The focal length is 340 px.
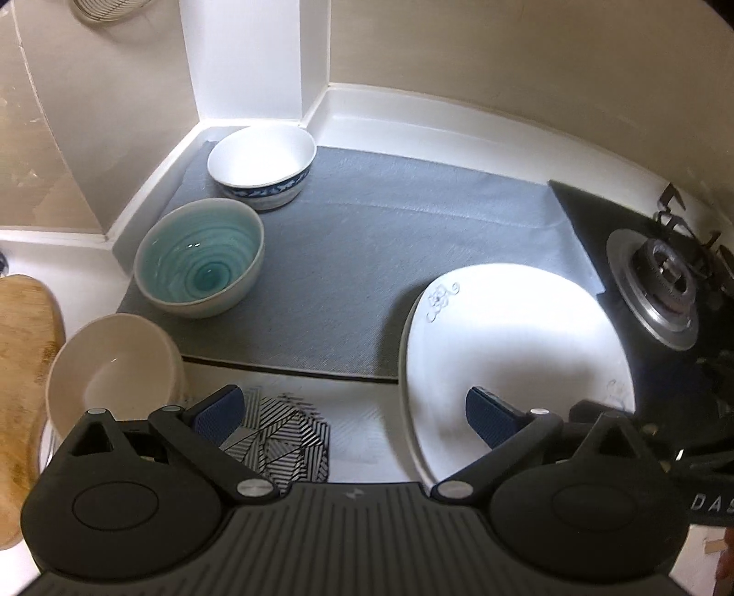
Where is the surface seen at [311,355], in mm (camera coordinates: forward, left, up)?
(286, 35, -34)

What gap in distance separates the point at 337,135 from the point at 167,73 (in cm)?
26.8

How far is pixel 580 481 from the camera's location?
0.057 meters

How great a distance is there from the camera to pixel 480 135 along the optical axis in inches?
19.58

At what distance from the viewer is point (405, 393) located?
23.5cm

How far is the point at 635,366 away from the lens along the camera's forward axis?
11.55 inches

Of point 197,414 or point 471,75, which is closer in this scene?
point 197,414

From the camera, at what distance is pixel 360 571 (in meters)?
0.042

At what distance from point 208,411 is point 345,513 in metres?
0.068

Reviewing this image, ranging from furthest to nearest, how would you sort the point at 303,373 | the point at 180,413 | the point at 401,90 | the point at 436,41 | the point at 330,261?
the point at 401,90 > the point at 436,41 > the point at 330,261 > the point at 303,373 > the point at 180,413

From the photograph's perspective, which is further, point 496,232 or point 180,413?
point 496,232

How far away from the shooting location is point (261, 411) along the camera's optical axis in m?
0.257

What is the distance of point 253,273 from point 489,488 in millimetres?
252

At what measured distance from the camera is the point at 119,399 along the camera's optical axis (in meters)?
0.242

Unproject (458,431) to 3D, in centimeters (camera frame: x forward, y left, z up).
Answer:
(24.3, -7.8, -8.8)

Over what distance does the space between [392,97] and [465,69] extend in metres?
0.127

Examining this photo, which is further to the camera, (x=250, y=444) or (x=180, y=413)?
(x=250, y=444)

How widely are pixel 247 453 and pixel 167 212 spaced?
0.279 meters

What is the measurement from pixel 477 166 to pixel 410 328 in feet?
1.055

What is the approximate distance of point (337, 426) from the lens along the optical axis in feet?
0.839

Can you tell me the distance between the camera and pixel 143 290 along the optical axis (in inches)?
10.01

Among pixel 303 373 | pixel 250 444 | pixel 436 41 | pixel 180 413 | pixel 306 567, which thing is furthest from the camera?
pixel 436 41

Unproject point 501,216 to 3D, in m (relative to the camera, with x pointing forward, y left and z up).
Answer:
(0.391, -0.180, 0.120)
